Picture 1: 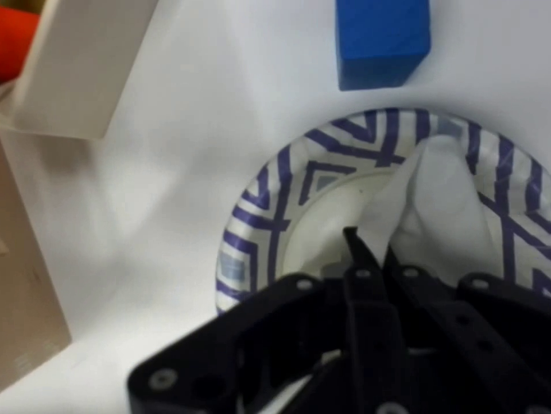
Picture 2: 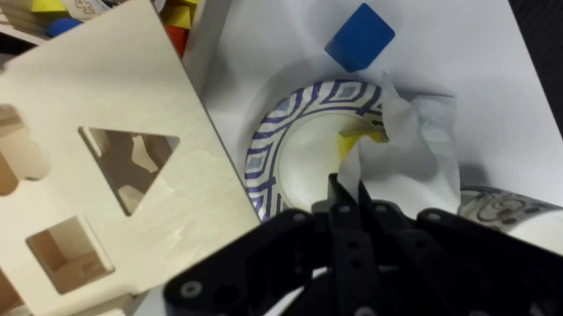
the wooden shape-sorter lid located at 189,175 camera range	150 mm
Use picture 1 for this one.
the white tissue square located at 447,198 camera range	160 mm
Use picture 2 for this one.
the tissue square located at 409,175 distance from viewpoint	164 mm
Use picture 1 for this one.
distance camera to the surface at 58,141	223 mm
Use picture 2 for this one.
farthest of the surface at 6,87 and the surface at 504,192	The surface at 504,192
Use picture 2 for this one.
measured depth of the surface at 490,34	270 mm
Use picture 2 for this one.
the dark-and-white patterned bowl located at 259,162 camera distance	283 mm
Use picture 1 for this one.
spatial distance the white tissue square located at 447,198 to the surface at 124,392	130 mm
